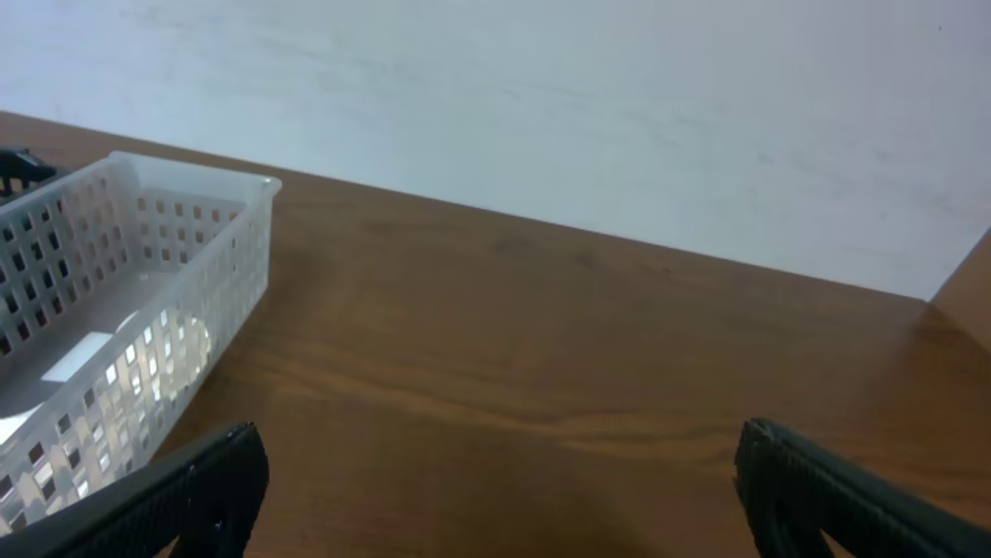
How far is the white bin at (135, 241) from the end of the gripper fingers?
Answer: Approx. 39.4 centimetres.
